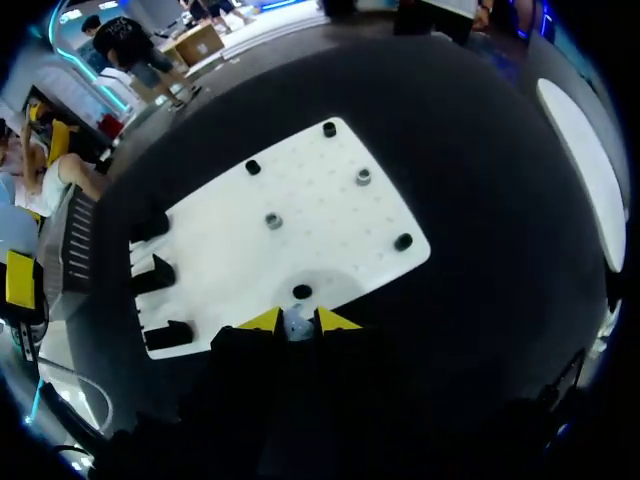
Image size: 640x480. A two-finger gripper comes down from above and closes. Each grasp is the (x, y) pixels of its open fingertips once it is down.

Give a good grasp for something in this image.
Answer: [[140, 295], [181, 261]]

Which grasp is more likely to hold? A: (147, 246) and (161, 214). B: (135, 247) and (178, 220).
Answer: B

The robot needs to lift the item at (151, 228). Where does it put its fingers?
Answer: [[136, 244], [177, 220]]

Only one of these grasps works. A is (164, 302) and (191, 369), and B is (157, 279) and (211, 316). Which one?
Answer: A

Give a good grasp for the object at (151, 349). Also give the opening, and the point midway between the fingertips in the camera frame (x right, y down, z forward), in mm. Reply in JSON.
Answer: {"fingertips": [[165, 316], [179, 357]], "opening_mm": 43, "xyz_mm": [-129, 98, 153]}

